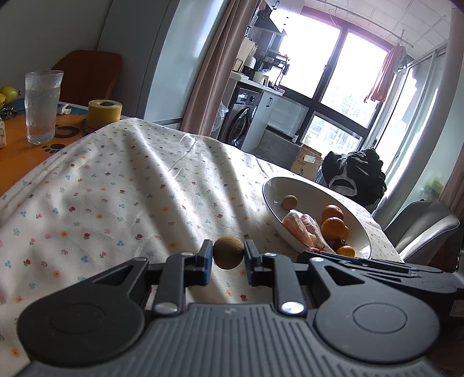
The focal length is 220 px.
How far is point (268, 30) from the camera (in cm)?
193.3
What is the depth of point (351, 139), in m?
2.442
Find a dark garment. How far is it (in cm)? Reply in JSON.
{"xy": [366, 186], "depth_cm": 108.0}
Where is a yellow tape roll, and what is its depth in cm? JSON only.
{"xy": [103, 111], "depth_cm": 37.4}
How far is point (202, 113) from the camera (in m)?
1.204
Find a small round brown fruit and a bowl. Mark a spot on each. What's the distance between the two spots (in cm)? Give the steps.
Small round brown fruit: pixel (228, 249), depth ≈ 13.7 cm
Bowl: pixel (313, 199), depth ≈ 39.4 cm
Gap across the image ≈ 16.5 cm
Depth gap = 39.4 − 13.7 = 25.7 cm
Straight-line distance = √(gap across the image² + depth gap²) = √(16.5² + 25.7²) = 30.5 cm
